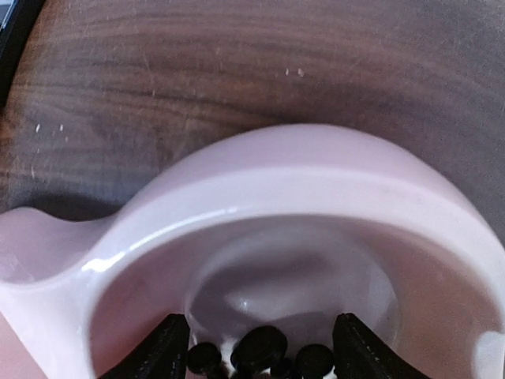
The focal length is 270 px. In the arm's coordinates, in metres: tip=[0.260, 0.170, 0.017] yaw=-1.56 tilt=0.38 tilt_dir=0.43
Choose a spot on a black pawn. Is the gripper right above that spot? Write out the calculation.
Black pawn: at (314, 358)
Going straight down, the gripper lands at: (260, 331)
Gap right in the image ≈ 0.021 m
Gap up in the image ≈ -0.009 m
Image right, in the arm's axes = (cos(yaw), sin(yaw)) = (cos(-1.56), sin(-1.56)) = (0.011, -1.000)
Image up, in the arm's axes = (-sin(yaw), cos(yaw)) = (1.000, 0.011)
Move = gap right × image right + gap up × image up = 0.021 × (0.011, -1.000) + (-0.009) × (1.000, 0.011) = (-0.009, -0.021) m
Goal = tip + move = (0.260, 0.170) + (-0.009, -0.021) = (0.251, 0.149) m
Length of the move = √((-0.009)² + (-0.021)²) = 0.023 m
Lined up (within 0.02 m)? 0.023 ≥ 0.02, so no
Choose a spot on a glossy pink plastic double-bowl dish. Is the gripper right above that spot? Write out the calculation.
Glossy pink plastic double-bowl dish: at (289, 227)
Going straight down, the gripper lands at: (260, 331)
Gap right in the image ≈ 0.010 m
Gap up in the image ≈ 0.042 m
Image right, in the arm's axes = (cos(yaw), sin(yaw)) = (cos(-1.56), sin(-1.56)) = (0.011, -1.000)
Image up, in the arm's axes = (-sin(yaw), cos(yaw)) = (1.000, 0.011)
Move = gap right × image right + gap up × image up = 0.010 × (0.011, -1.000) + 0.042 × (1.000, 0.011) = (0.042, -0.010) m
Goal = tip + move = (0.260, 0.170) + (0.042, -0.010) = (0.302, 0.160) m
Length of the move = √(0.042² + (-0.010)²) = 0.043 m
Lined up (within 0.02 m)? 0.043 ≥ 0.02, so no
